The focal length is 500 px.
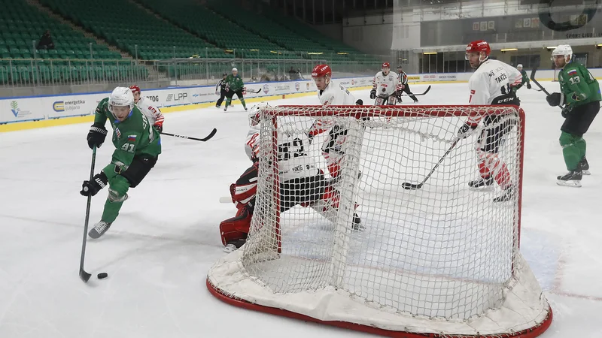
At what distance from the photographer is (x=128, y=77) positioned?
12031 millimetres

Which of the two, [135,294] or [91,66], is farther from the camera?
[91,66]

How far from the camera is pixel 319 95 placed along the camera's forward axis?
13.2 ft

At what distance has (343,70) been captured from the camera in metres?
22.0

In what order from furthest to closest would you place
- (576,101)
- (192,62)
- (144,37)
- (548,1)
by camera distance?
(548,1), (144,37), (192,62), (576,101)

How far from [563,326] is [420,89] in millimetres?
19225

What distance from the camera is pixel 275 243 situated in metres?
2.84

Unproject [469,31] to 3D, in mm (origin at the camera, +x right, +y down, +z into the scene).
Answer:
(8979, -7300, 26750)

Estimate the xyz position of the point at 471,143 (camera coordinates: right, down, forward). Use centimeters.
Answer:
(94, -14, 278)

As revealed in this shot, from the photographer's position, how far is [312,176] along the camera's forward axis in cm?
289

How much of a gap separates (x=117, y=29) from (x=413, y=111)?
16.2 m

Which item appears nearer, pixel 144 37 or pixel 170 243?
pixel 170 243

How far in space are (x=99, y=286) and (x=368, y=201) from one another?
1.78 metres

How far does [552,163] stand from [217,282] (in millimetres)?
4489

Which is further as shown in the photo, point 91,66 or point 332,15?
point 332,15

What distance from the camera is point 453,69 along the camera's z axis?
2750 centimetres

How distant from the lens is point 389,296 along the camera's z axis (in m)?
2.37

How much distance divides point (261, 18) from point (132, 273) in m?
26.2

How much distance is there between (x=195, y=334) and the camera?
210cm

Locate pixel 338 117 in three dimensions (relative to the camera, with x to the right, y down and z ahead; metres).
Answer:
(0.18, -0.25, 2.45)

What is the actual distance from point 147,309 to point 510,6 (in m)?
27.7

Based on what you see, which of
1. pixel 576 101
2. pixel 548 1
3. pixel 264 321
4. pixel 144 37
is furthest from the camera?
pixel 548 1

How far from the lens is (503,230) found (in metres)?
2.69
